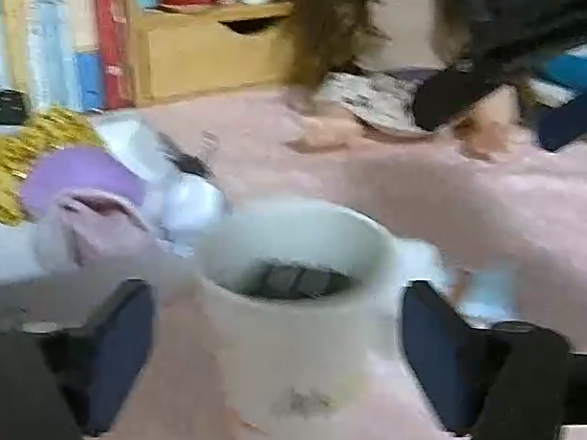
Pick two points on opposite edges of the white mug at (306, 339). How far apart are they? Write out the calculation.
True size ≈ 9.6 cm
Endpoints: (287, 197), (320, 434)
Apparent size = sqrt((320 - 287)^2 + (434 - 197)^2) = 239 px
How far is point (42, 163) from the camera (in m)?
0.45
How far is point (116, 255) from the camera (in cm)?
35.1
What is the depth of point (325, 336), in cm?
23.3
